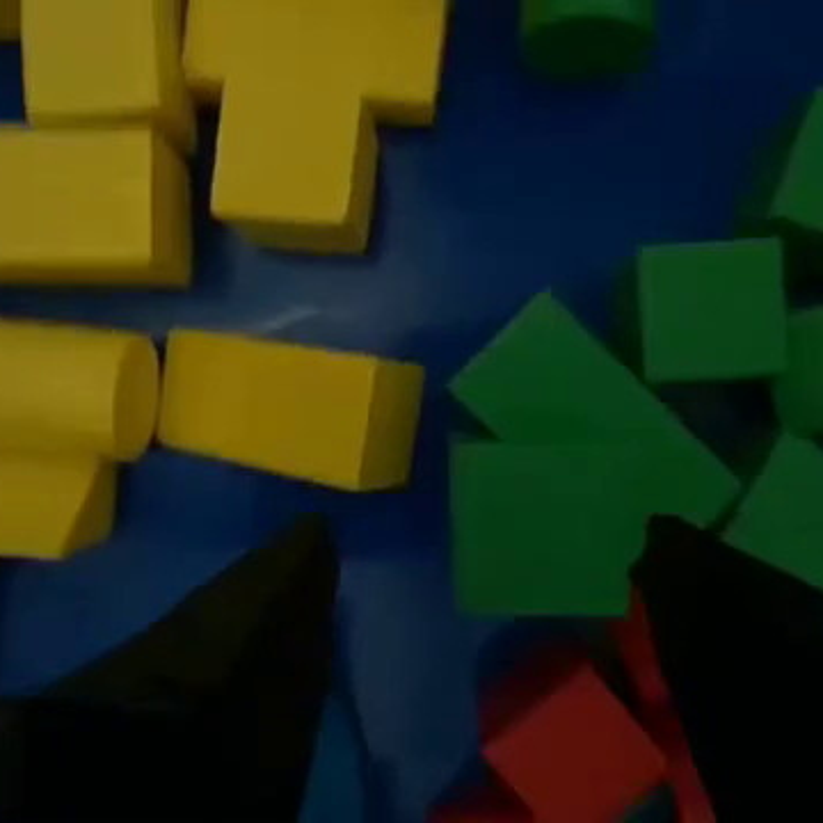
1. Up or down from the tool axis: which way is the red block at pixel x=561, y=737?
down
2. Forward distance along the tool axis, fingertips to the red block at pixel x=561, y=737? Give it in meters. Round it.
about 0.03 m
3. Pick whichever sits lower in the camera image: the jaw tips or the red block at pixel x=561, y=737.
the red block at pixel x=561, y=737
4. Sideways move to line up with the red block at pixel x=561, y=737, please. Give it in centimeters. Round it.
right by 2 cm
